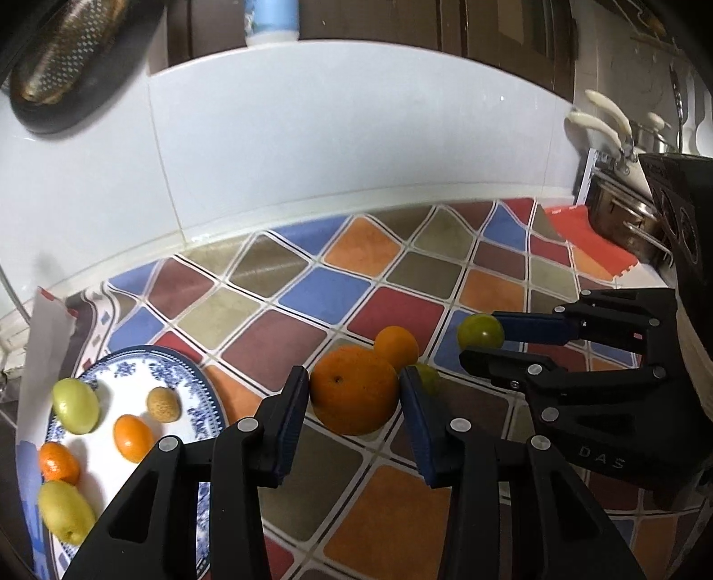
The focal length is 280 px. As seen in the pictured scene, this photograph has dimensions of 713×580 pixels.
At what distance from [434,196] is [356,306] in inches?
7.94

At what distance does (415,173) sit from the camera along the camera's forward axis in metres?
0.329

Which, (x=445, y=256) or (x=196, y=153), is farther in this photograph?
(x=445, y=256)

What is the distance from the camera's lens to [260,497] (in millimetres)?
122

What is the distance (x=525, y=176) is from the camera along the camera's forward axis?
0.389 metres

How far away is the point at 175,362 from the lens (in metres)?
0.183

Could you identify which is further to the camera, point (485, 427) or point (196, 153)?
point (196, 153)

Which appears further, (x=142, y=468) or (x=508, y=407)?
(x=508, y=407)

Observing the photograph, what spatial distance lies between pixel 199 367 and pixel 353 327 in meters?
0.136

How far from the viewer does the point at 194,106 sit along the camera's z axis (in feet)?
0.638

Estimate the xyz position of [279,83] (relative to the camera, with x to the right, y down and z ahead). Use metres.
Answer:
(-0.076, -0.208, 0.214)

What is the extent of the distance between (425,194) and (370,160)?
9.1 centimetres

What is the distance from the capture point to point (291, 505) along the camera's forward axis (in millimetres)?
120

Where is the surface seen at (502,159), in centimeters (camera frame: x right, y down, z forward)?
(22.7, -20.6, 35.5)

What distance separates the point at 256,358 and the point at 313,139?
0.227 meters

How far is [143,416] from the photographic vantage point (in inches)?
5.91

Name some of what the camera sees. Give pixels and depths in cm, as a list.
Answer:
- blue-and-white plate (195,393): 16.4 cm

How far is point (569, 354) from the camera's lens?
195mm
